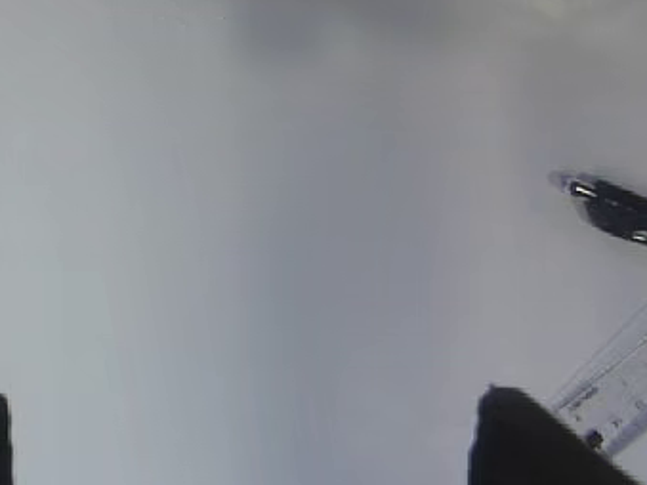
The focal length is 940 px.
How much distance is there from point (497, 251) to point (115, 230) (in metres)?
0.13

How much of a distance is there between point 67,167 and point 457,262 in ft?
0.45

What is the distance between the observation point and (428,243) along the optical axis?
12.88 inches

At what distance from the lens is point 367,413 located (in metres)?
0.33

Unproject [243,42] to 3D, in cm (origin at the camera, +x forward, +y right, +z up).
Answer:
(30.6, -2.6, 6.6)

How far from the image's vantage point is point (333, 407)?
0.32m

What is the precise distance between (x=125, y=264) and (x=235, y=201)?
4.2 cm

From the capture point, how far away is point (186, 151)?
11.97 inches

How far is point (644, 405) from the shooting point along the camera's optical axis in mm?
352

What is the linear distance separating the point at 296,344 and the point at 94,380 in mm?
68

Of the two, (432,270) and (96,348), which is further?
(432,270)

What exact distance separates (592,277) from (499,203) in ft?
0.14

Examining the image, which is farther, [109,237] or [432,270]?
[432,270]

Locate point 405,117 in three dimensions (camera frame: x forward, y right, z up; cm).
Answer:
(32.1, 2.8, 4.2)

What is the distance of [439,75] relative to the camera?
1.060 feet

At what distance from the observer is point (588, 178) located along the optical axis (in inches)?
13.34

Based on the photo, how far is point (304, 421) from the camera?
0.32 metres

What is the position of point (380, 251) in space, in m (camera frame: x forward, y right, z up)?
(0.323, 0.019, -0.003)

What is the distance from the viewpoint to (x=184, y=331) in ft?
1.01

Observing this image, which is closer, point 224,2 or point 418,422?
point 224,2
